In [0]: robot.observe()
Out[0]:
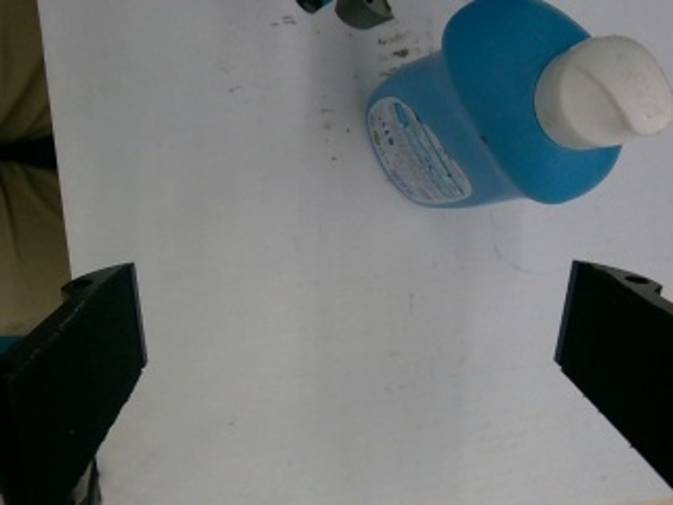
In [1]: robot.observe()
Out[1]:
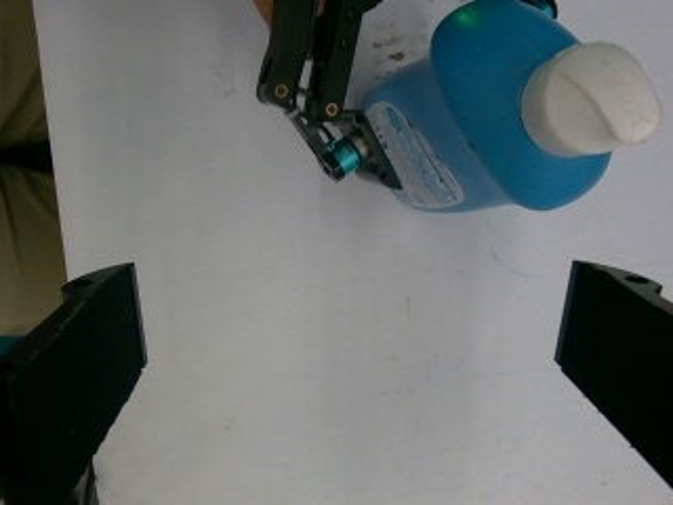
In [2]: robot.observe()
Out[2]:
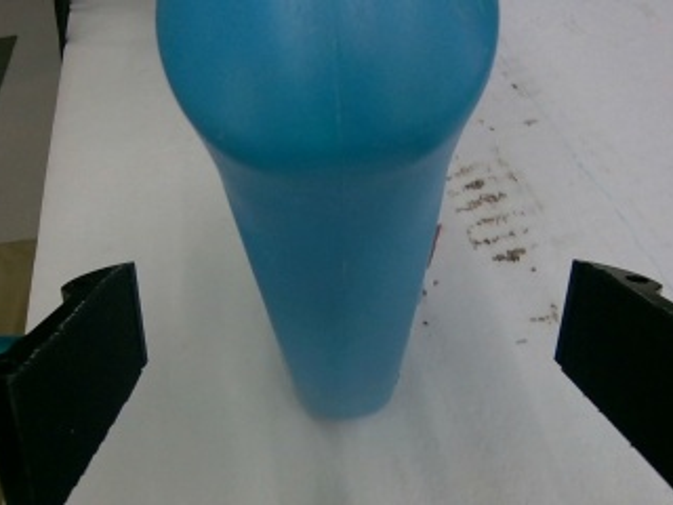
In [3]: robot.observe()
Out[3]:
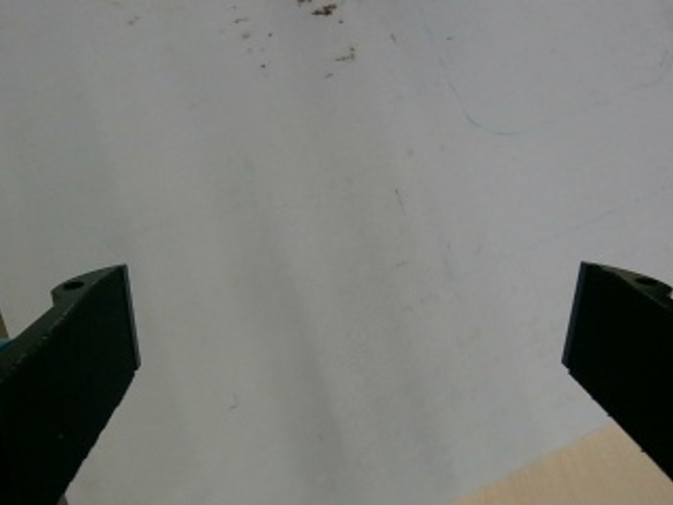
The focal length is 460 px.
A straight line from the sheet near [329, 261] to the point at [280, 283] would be 32 millimetres long.
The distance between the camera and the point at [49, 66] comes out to 252 millimetres.
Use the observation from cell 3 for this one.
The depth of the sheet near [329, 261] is 276 millimetres.
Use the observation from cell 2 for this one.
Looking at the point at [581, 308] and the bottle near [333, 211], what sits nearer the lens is the bottle near [333, 211].
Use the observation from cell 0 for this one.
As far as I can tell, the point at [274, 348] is 328 millimetres from the camera.
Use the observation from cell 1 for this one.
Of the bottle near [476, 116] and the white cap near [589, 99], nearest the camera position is the white cap.
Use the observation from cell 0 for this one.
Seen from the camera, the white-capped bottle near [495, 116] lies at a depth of 168 millimetres.
